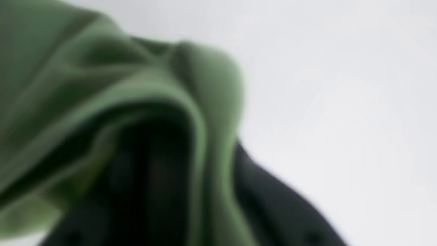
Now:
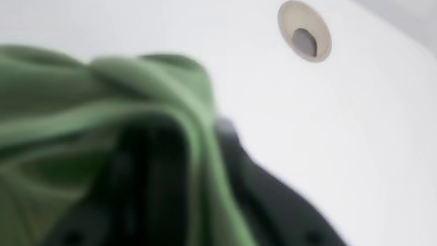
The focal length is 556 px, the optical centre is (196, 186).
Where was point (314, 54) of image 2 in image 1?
out of view
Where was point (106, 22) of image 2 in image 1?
out of view
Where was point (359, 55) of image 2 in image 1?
out of view
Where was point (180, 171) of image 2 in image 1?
on the gripper
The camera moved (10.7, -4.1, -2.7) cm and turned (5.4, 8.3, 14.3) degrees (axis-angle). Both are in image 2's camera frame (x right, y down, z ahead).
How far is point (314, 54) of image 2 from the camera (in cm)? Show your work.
Match in image 1: out of view, so can't triangulate
Depth ~ 51.6 cm
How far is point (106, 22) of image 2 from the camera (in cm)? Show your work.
Match in image 1: out of view, so can't triangulate
Depth ~ 40.2 cm
